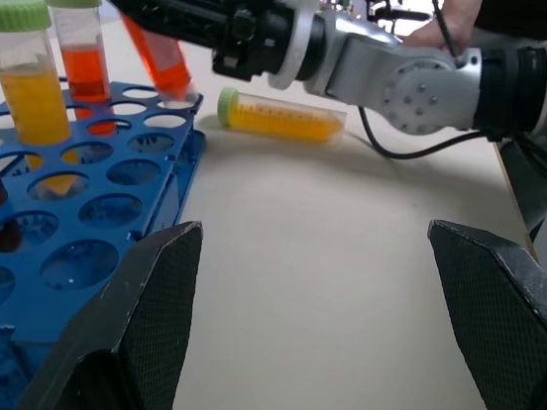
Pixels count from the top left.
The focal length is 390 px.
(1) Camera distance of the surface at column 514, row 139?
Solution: approx. 284 mm
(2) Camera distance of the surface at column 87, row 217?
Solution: approx. 190 mm
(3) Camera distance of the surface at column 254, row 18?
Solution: approx. 246 mm
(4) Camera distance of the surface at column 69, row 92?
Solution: approx. 289 mm
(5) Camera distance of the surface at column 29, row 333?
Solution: approx. 130 mm
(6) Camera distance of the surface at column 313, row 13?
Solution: approx. 256 mm
